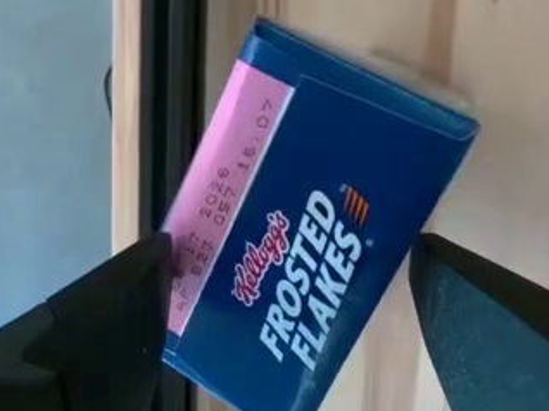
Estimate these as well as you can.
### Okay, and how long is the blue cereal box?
roughly 7.0 centimetres

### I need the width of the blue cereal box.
roughly 4.3 centimetres

